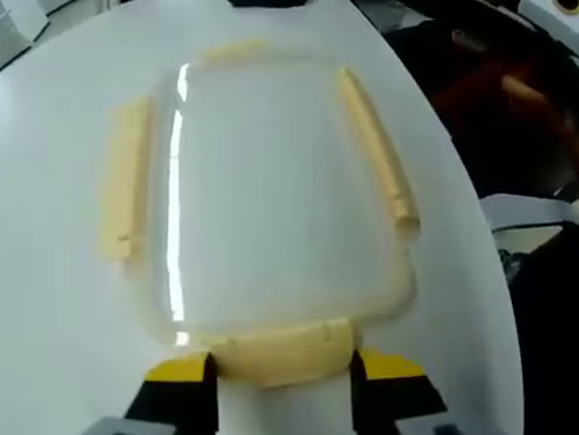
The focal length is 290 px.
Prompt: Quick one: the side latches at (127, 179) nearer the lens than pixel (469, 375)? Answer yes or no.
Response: no

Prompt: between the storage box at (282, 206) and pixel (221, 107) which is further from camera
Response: Pixel (221, 107) is more distant.

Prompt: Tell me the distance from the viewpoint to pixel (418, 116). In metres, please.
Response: The camera is 0.183m from pixel (418, 116).

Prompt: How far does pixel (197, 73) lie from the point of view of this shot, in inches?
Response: Depth: 8.0in.

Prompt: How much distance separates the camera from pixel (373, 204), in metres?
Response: 0.154m, roughly.

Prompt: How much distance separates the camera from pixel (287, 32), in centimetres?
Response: Somewhere near 22.6cm.

